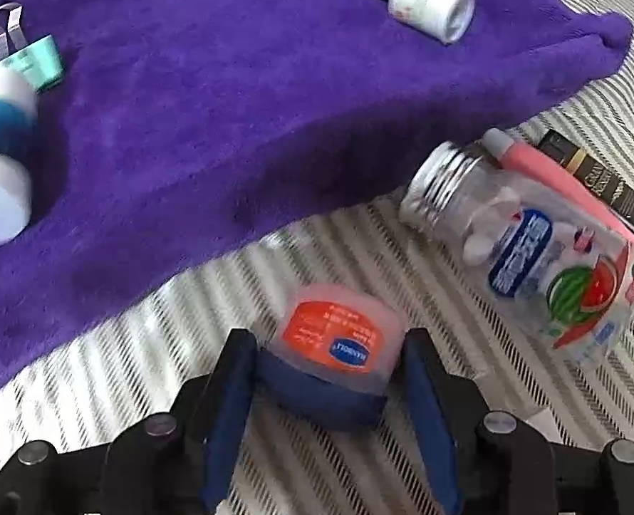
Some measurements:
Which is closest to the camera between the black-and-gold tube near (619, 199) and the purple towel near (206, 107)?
black-and-gold tube
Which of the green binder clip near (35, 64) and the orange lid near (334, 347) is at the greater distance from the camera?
green binder clip
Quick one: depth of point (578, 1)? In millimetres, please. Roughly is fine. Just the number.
232
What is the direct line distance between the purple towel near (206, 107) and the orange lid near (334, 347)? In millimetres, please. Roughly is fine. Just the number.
117
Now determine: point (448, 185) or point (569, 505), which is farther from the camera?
point (448, 185)
